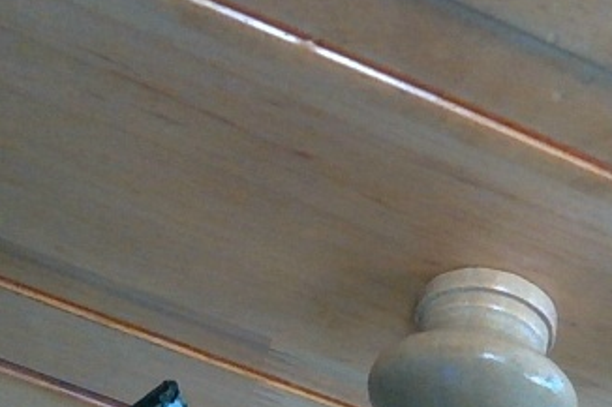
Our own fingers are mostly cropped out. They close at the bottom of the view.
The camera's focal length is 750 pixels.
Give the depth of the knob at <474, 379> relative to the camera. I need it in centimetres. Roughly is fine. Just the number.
8
